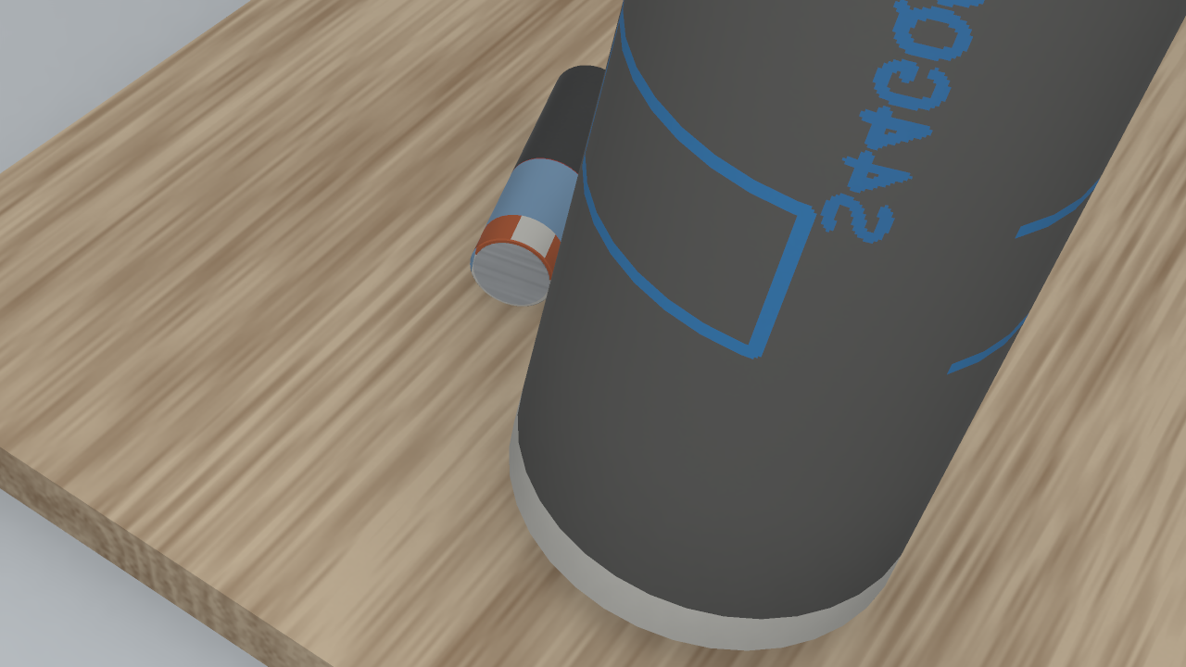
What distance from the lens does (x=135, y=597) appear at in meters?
0.270

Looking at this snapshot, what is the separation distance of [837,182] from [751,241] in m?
0.014

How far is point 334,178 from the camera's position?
0.323 metres

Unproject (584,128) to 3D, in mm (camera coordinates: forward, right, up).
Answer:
(323, -2, 35)

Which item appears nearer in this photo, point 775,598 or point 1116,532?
point 775,598

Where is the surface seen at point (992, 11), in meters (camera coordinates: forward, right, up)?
(0.184, 0.039, 0.031)

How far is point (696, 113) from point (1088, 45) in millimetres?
43

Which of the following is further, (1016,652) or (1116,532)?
(1116,532)

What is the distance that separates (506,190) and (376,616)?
0.268 feet

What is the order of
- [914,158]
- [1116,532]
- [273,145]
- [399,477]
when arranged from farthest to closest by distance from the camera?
[273,145] → [1116,532] → [399,477] → [914,158]

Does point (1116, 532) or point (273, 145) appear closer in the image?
point (1116, 532)

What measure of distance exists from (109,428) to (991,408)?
14.3 centimetres

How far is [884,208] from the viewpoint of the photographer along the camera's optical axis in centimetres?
20.3

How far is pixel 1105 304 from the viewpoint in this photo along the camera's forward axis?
0.340m

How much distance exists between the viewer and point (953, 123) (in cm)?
19.5

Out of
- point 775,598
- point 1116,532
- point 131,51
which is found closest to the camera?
point 775,598

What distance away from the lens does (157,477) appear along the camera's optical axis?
27.2cm

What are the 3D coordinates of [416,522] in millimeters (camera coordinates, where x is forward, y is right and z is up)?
(276, -26, -28)

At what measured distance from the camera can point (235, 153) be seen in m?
0.322

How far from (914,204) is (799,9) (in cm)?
2.6

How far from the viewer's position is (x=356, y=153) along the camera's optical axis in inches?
12.91

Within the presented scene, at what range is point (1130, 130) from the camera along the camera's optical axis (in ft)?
1.240

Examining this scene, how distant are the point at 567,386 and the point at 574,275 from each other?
0.054 feet
